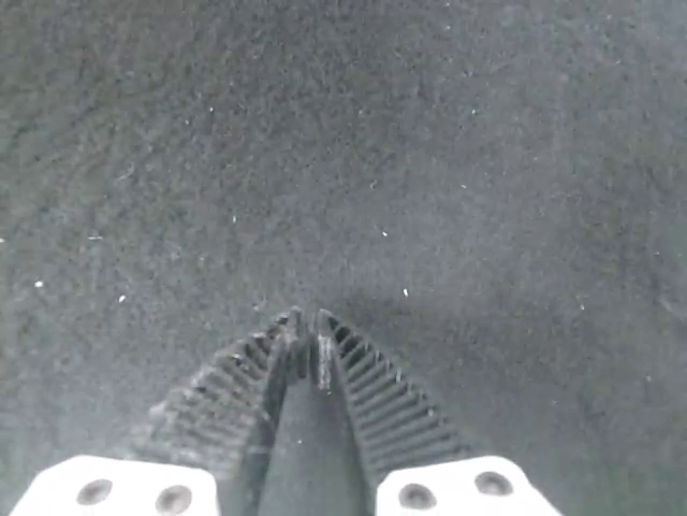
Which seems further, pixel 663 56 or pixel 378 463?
pixel 663 56

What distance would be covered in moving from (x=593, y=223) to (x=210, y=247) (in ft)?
0.37

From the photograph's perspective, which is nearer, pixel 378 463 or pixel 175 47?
pixel 378 463

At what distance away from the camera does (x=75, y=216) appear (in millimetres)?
134

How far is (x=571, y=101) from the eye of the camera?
0.485ft

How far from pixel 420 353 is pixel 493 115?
74mm

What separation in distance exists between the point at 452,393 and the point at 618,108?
100 mm

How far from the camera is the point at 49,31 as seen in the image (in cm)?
14.0

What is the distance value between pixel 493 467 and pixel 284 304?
0.07 meters

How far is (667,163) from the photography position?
0.486ft

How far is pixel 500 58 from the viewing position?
148 millimetres

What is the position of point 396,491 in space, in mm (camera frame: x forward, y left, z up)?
(76, -9, -37)

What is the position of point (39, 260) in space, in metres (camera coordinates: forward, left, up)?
(0.132, 0.080, -0.002)

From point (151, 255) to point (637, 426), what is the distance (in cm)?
14.9

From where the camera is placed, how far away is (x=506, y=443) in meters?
0.14

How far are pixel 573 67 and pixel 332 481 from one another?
5.55 inches

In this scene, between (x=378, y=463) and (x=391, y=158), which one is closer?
(x=378, y=463)

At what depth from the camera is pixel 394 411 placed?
0.10 meters

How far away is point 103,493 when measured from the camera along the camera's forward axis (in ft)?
0.25

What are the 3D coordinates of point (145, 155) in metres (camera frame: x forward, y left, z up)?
(0.137, 0.054, 0.027)

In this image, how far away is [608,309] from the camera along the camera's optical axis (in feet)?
0.48
